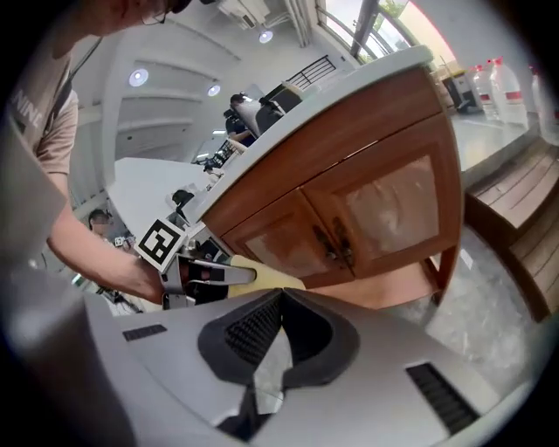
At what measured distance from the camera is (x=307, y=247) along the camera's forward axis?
29.3cm

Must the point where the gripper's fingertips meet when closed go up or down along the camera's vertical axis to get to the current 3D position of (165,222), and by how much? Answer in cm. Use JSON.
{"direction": "up", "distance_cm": 5.7}

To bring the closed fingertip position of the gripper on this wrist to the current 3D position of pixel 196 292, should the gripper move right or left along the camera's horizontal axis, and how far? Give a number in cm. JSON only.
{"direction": "left", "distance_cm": 13.0}

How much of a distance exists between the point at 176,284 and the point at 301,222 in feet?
0.762

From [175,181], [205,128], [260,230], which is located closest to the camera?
[260,230]

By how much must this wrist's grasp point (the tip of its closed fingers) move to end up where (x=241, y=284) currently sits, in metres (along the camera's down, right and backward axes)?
(0.046, -0.062, -0.098)

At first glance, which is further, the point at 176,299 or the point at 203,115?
the point at 203,115

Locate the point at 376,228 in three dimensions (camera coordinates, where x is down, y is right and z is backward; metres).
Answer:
(0.007, 0.180, -0.223)

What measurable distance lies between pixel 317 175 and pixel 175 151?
27.362 feet

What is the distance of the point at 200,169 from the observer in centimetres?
404.0

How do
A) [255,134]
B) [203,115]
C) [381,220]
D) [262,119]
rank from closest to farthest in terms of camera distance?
[381,220] → [262,119] → [255,134] → [203,115]

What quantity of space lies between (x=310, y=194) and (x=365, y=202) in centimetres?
9.7

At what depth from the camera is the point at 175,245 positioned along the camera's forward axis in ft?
0.491

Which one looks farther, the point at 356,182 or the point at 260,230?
the point at 260,230

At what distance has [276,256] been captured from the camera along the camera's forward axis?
341 mm

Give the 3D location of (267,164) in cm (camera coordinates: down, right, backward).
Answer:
(-10.2, -2.6, -21.1)

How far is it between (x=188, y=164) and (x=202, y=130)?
10.022 ft

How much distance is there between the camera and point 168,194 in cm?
286.5

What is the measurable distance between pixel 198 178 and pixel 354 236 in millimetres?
4849

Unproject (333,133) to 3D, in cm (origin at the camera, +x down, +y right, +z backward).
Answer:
(-13.1, 7.2, -15.9)

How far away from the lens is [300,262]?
0.326 metres

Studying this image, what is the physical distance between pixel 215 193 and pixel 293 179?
0.554 feet

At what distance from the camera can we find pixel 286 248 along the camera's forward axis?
0.314m

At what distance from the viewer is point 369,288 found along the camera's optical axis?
1.551ft

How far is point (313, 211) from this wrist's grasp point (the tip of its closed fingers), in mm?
167

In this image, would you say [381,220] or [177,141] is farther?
[177,141]

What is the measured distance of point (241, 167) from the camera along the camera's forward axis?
0.698 ft
